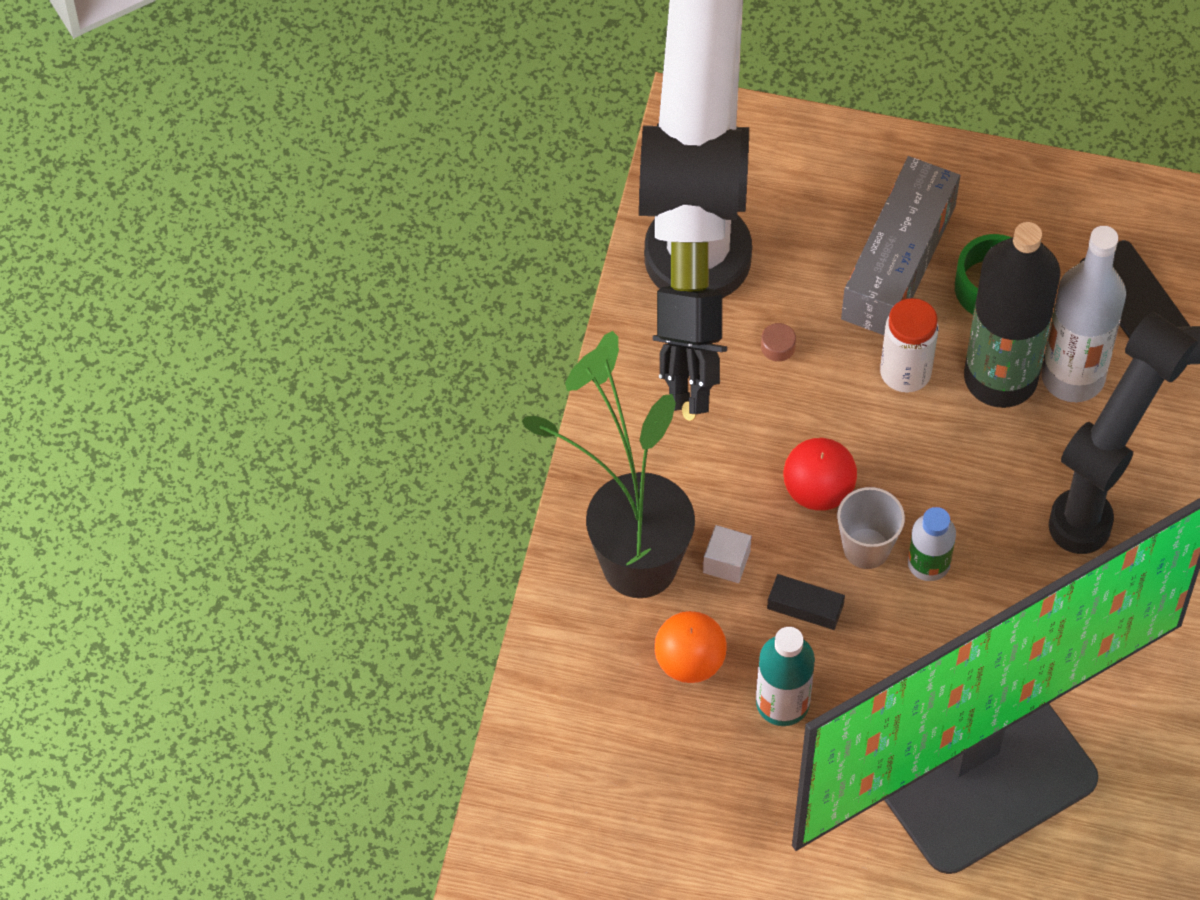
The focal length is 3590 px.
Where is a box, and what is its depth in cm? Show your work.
Position in the image: (805, 602)
Edges: (771, 591), (840, 612)
Apparent size = √((840 - 771)² + (612 - 591)²) = 72 px
Physical size ≈ 8.1 cm
Distance from the camera = focal length · physical size / apparent size = 3590 · 8.1 / 72 = 403.9 cm
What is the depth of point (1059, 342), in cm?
410.5
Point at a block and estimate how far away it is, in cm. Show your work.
Position in the image: (727, 554)
Edges: (720, 577), (734, 530)
Apparent size = √((734 - 720)² + (577 - 530)²) = 49 px
Physical size ≈ 5.6 cm
Distance from the camera = focal length · physical size / apparent size = 3590 · 5.6 / 49 = 410.3 cm
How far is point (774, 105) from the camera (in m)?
4.399
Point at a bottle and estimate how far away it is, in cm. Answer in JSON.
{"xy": [932, 545], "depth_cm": 401.5}
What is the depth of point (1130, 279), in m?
4.267
